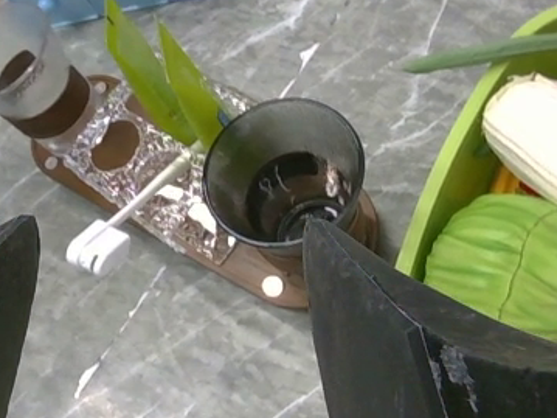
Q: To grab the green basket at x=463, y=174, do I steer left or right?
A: Right.
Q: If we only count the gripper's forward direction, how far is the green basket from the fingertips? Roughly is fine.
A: 13 centimeters in the pointing direction.
